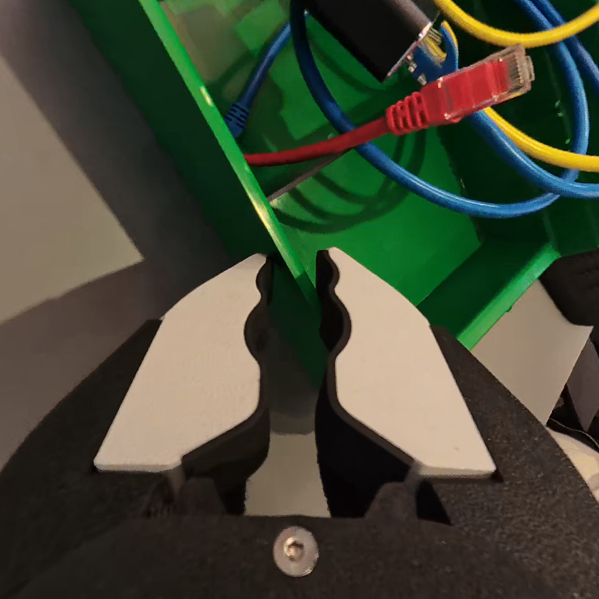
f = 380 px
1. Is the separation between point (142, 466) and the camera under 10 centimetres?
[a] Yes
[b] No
[a] Yes
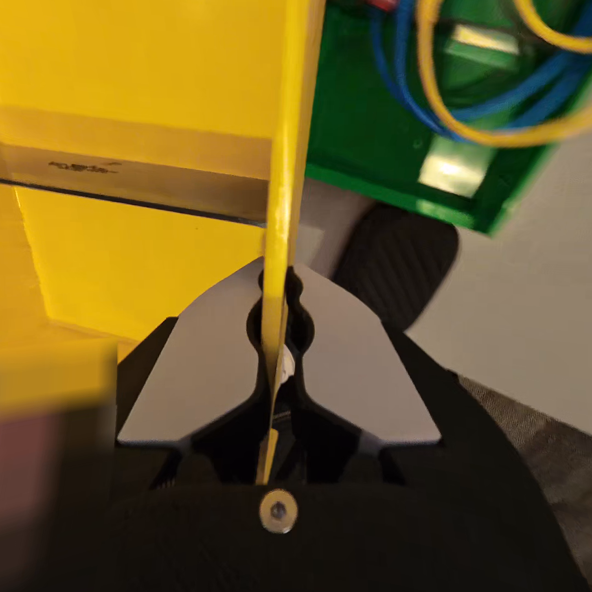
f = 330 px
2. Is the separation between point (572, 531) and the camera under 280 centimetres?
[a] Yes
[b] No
[a] Yes
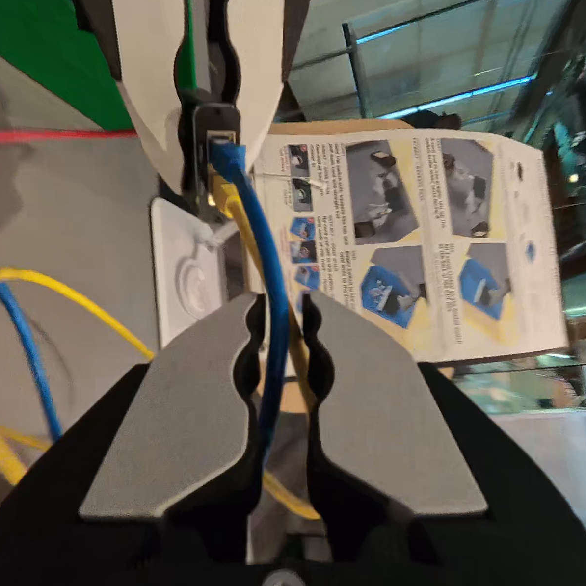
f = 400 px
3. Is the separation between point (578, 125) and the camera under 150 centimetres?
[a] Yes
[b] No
[b] No
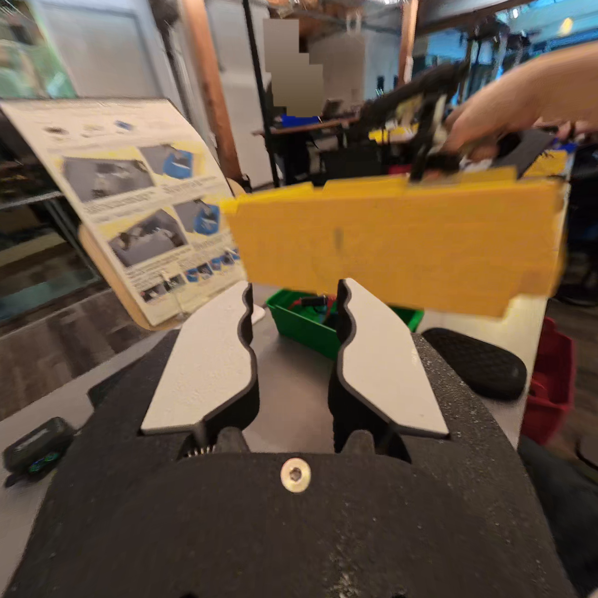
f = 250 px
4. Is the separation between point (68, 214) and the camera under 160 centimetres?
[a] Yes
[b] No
[b] No
